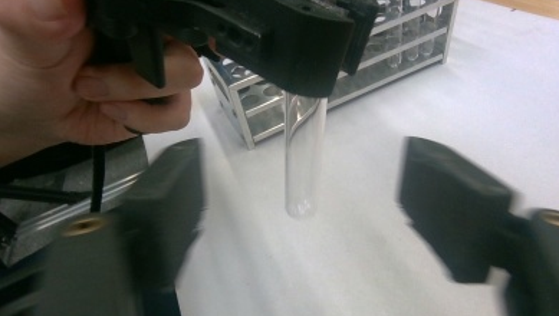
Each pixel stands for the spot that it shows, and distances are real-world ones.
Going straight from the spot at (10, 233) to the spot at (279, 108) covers 1447 millimetres.
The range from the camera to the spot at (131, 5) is 92 millimetres.
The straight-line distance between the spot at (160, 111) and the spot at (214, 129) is 171 millimetres.
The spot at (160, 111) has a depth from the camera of 168 millimetres.
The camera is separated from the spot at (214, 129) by 339 millimetres.
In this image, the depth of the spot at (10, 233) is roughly 1223 millimetres.
